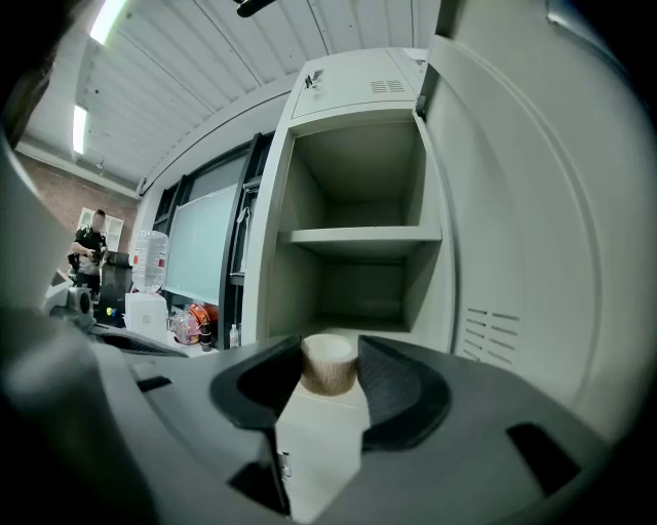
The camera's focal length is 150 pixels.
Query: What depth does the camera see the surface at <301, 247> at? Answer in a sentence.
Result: In camera coordinates, the surface at <301, 247> has a depth of 38.5 centimeters.
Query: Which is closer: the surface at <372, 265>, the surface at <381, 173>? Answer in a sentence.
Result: In the comparison between the surface at <372, 265> and the surface at <381, 173>, the closer to the camera is the surface at <381, 173>.
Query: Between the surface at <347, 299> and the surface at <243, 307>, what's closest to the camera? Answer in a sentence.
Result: Measured from the camera, the closer of the surface at <347, 299> and the surface at <243, 307> is the surface at <243, 307>.
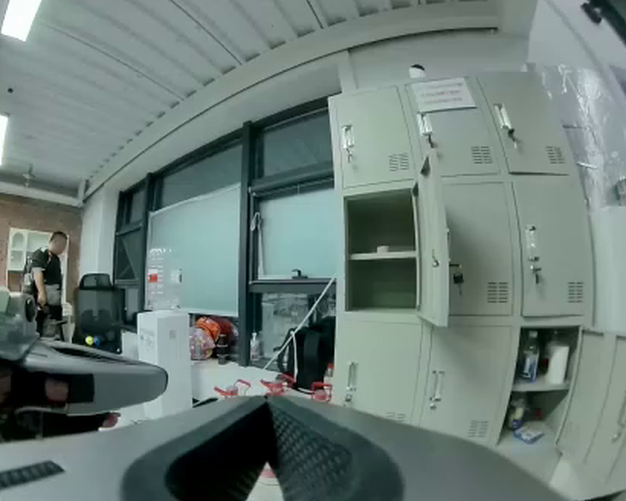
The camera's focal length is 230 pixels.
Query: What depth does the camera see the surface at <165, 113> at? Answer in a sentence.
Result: In camera coordinates, the surface at <165, 113> has a depth of 204.6 centimeters.
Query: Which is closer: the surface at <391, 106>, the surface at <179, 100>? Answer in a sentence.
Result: In the comparison between the surface at <391, 106> and the surface at <179, 100>, the closer to the camera is the surface at <391, 106>.
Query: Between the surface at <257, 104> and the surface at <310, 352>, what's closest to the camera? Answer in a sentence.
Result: Measured from the camera, the closer of the surface at <257, 104> and the surface at <310, 352> is the surface at <310, 352>.
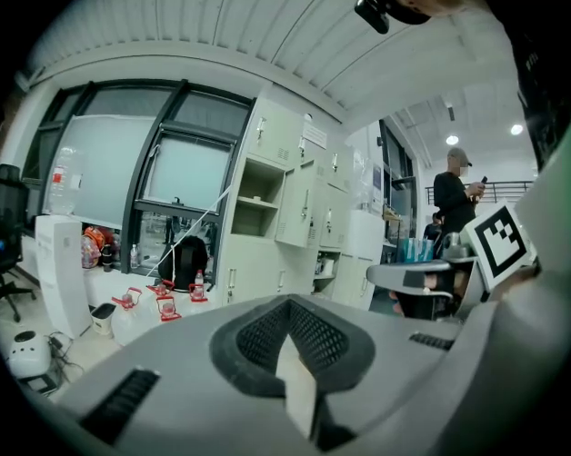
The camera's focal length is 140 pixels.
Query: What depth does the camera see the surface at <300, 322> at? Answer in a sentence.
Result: In camera coordinates, the surface at <300, 322> has a depth of 8.9 centimeters.
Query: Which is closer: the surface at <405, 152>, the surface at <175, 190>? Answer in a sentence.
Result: In the comparison between the surface at <405, 152> and the surface at <175, 190>, the closer to the camera is the surface at <175, 190>.
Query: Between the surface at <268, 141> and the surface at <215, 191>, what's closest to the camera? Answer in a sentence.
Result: Measured from the camera, the closer of the surface at <268, 141> and the surface at <215, 191> is the surface at <268, 141>.
